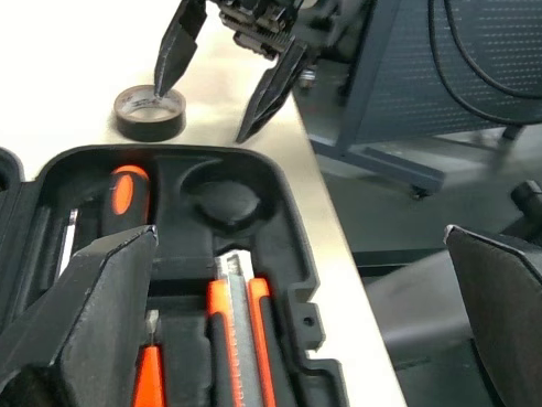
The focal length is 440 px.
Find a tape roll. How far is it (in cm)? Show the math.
Position in the image: (147, 117)
Opposite edges: (115, 113), (184, 113)
Size in the image = 184 − 115 = 69 px
Physical size ≈ 4.7 cm
Distance = focal length × physical size / size in the image = 440 × 4.7 / 69 = 30.0 cm
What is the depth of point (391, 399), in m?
0.204
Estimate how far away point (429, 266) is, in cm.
42.9
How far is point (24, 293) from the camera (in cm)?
19.4
